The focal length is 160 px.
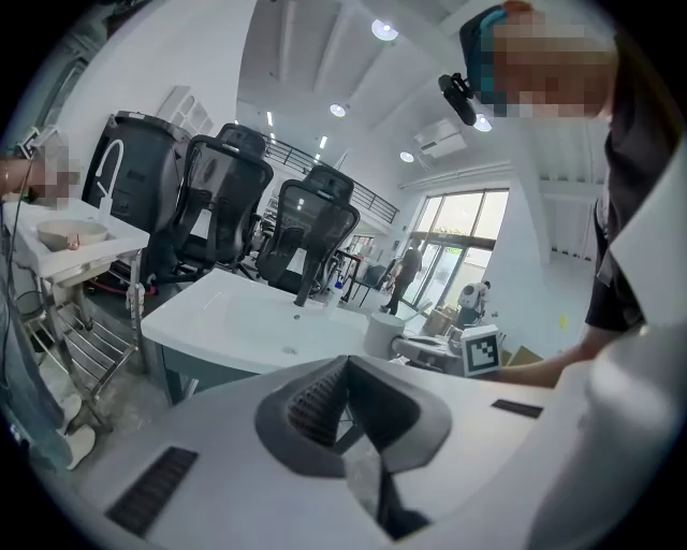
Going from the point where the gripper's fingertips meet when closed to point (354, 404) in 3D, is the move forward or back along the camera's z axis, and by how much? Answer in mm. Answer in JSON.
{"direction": "back", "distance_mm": 21}

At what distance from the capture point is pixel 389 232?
6.42 m

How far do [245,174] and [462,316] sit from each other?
335.3cm

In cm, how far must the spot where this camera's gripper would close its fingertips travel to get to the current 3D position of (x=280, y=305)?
50.0

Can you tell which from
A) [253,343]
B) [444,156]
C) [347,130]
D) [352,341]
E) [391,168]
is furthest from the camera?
[391,168]

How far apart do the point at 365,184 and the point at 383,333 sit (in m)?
6.52

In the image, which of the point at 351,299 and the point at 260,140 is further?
the point at 351,299

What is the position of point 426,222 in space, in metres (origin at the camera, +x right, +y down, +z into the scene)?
(3.028, -1.872, 5.314)

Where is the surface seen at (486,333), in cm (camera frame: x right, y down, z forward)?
(22.5, 9.2, 19.5)

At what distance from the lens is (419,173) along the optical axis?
5.40m

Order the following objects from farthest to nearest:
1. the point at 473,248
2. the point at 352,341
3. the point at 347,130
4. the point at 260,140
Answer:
the point at 347,130 → the point at 473,248 → the point at 260,140 → the point at 352,341

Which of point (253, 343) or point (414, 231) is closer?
point (253, 343)

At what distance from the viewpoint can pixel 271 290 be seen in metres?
0.60

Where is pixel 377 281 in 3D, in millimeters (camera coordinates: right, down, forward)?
(581, 121, 2670)

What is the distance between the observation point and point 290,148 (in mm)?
4679

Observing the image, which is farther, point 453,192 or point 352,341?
point 453,192

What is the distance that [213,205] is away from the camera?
2.370ft

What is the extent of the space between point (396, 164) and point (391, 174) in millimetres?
431

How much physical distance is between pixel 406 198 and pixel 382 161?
1.78 metres

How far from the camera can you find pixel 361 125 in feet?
14.56

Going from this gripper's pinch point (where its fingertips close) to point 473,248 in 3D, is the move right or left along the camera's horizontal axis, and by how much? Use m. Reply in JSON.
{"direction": "right", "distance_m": 3.524}

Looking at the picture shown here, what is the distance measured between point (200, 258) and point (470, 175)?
6082mm

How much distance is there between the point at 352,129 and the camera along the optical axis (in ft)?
14.81

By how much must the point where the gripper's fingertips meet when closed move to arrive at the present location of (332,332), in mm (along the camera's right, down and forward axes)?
(-43, 145, 427)

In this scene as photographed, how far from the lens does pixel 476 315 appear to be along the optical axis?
2.31m

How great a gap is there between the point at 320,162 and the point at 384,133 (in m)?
2.48

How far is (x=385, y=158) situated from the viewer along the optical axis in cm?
521.3
